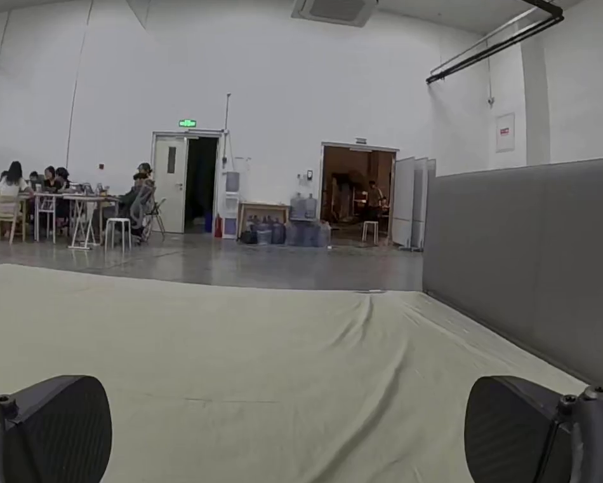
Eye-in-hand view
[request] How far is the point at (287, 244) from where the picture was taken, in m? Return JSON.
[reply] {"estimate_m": 6.75}
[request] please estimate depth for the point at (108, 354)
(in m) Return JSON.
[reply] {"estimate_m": 0.74}
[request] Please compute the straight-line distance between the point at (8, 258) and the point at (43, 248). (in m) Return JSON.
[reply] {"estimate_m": 0.86}
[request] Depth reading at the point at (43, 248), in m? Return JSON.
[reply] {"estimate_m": 4.19}
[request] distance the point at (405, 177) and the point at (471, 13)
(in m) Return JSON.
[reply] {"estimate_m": 4.22}
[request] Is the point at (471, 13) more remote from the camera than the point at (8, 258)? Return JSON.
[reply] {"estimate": true}
